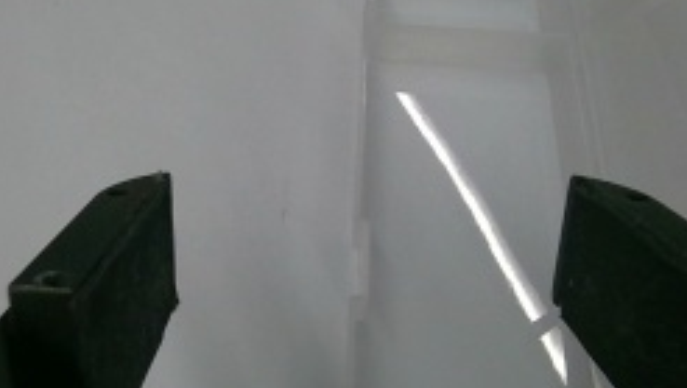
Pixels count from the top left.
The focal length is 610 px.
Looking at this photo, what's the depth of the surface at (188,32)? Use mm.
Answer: 224 mm
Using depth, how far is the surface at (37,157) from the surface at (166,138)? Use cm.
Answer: 4.3 cm
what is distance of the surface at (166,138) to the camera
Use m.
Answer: 0.203 m
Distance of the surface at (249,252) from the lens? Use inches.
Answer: 7.3 in
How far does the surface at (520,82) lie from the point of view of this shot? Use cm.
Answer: 22.0 cm
